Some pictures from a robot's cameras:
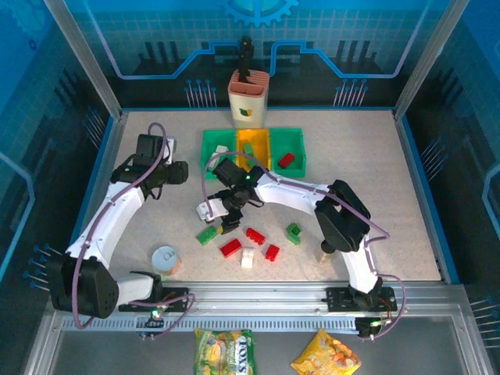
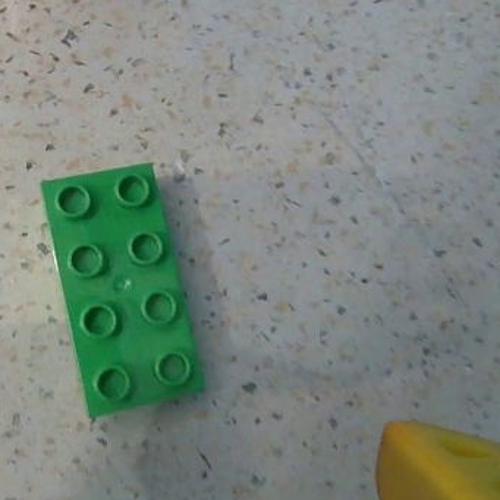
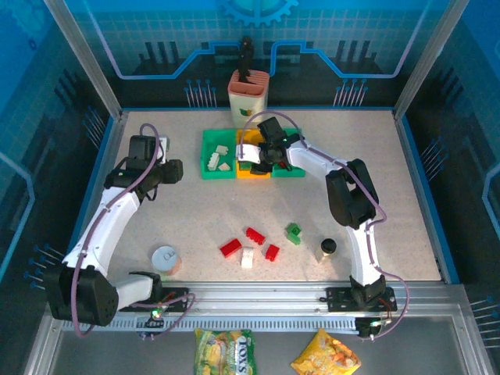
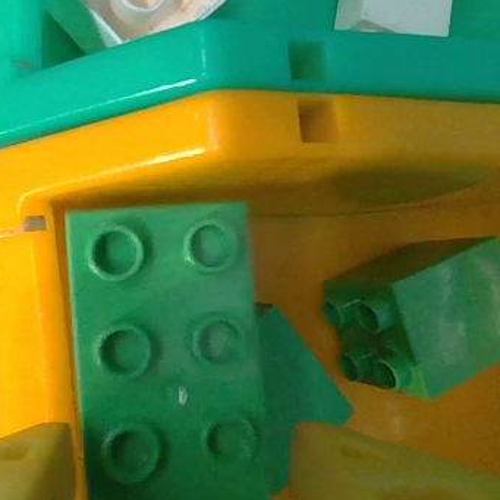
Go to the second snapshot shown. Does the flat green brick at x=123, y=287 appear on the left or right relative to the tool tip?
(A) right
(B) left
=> B
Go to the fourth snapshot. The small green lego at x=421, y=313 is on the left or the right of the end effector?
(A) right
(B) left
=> A
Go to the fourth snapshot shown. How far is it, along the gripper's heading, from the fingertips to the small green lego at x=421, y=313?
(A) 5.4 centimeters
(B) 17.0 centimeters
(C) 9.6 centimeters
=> A
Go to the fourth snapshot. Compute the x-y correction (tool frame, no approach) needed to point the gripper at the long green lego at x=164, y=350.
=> Left: 0.3 centimeters, then up: 1.6 centimeters
